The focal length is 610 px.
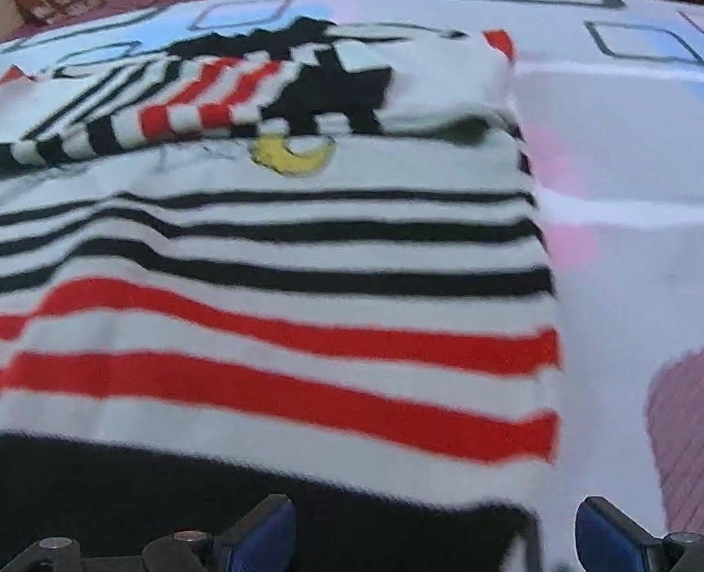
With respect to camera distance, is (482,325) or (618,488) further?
(482,325)

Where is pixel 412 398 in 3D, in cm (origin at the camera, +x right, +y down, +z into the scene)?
(2.0, 3.8, 20.2)

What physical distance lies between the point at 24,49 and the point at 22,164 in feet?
1.469

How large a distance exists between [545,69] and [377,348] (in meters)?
0.340

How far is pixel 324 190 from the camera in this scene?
1.034 feet

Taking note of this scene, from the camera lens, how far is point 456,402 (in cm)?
20.0

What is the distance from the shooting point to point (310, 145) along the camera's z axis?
355 millimetres

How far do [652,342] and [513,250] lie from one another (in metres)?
0.073

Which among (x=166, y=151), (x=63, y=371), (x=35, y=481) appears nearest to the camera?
(x=35, y=481)

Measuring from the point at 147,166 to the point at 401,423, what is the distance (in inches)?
9.80

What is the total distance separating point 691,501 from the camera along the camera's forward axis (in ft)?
0.543

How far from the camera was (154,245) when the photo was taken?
275 mm

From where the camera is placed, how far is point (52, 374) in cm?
21.8

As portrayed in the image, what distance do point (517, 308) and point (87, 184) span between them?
270 mm

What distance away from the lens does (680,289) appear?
0.242 meters

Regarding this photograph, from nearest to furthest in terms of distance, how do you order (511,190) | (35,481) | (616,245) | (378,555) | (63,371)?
(378,555) → (35,481) → (63,371) → (616,245) → (511,190)

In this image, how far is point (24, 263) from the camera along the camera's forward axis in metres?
0.292

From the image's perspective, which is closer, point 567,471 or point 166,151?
point 567,471

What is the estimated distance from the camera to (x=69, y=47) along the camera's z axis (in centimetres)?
64.9

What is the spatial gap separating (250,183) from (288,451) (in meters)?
0.182

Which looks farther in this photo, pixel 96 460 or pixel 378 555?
pixel 96 460

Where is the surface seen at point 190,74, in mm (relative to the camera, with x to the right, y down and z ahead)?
(-126, -162, 435)

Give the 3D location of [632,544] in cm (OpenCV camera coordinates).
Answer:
(4.7, 4.4, 8.9)
